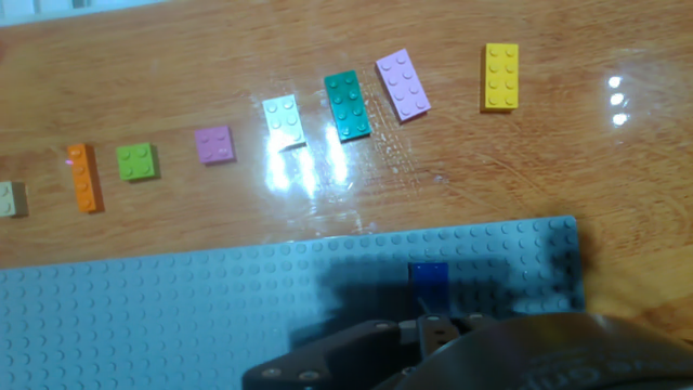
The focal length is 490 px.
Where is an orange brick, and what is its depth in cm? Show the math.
Pixel: (88, 189)
Opposite edges: (79, 144), (91, 211)
Apparent span = sqrt((91 - 79)^2 + (211 - 144)^2) = 68 px
Real span: about 3.2 cm
Depth = focal length * real span / apparent span = 490 * 3.2 / 68 = 23.1 cm
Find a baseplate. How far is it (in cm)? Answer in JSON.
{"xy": [165, 321], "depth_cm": 23.8}
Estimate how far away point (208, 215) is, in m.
0.243
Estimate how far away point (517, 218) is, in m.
0.251
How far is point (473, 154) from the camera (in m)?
0.251
